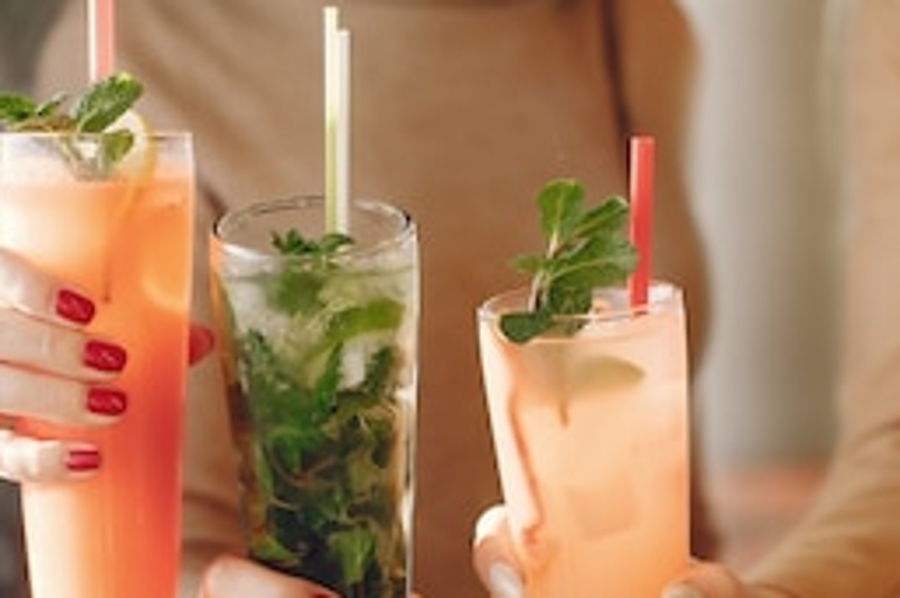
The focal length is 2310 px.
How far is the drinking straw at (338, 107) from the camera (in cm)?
88.6
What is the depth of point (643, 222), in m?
0.890
